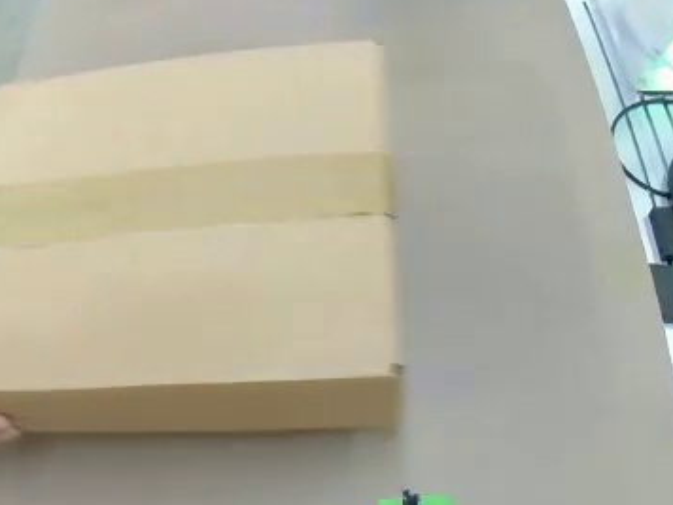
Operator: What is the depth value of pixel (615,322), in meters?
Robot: 0.509 meters, roughly.
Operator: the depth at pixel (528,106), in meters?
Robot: Maybe 0.613 meters.
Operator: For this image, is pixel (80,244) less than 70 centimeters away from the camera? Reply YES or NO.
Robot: YES
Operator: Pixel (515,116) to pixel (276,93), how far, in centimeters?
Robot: The distance is about 25.2 centimeters.
